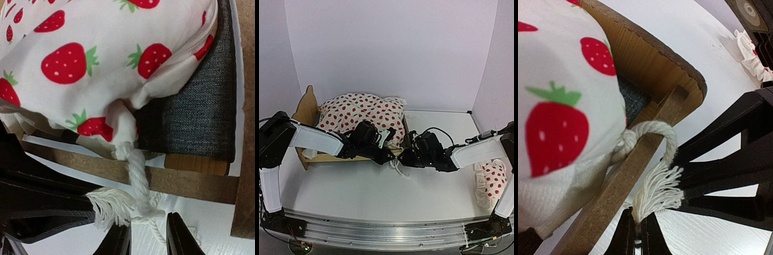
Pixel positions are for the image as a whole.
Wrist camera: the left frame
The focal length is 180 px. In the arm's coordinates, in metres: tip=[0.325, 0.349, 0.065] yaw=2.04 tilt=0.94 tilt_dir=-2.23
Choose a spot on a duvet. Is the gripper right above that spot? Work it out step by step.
Duvet: pixel (90, 48)
Where the gripper would land: (189, 208)
Gap right in the image ≈ 0.017 m, ignoring height (the point only appears left of the landing spot because of the viewpoint)
Gap up in the image ≈ 0.061 m
Image right, in the arm's axes = (cos(yaw), sin(yaw)) = (cos(2.04), sin(2.04)) = (-0.452, 0.892)
Image up, in the arm's axes = (-sin(yaw), cos(yaw)) = (-0.892, -0.452)
Move = gap right × image right + gap up × image up = 0.017 × (-0.452, 0.892) + 0.061 × (-0.892, -0.452) = (-0.062, -0.012) m
New position = tip + move = (0.325, 0.349) + (-0.062, -0.012) = (0.263, 0.337) m
Length of the move = √((-0.062)² + (-0.012)²) = 0.063 m
Lined up (within 0.02 m)? 0.063 ≥ 0.02, so no
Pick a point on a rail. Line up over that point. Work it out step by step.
Rail: pixel (196, 183)
Where the gripper would land: (189, 208)
Gap right in the image ≈ 0.038 m
Gap up in the image ≈ 0.019 m
Image right, in the arm's axes = (cos(yaw), sin(yaw)) = (cos(2.04), sin(2.04)) = (-0.452, 0.892)
Image up, in the arm's axes = (-sin(yaw), cos(yaw)) = (-0.892, -0.452)
Move = gap right × image right + gap up × image up = 0.038 × (-0.452, 0.892) + 0.019 × (-0.892, -0.452) = (-0.034, 0.025) m
New position = tip + move = (0.325, 0.349) + (-0.034, 0.025) = (0.291, 0.374) m
Length of the move = √((-0.034)² + 0.025²) = 0.042 m
Lined up to begin with (within 0.02 m)? 0.042 ≥ 0.02, so no
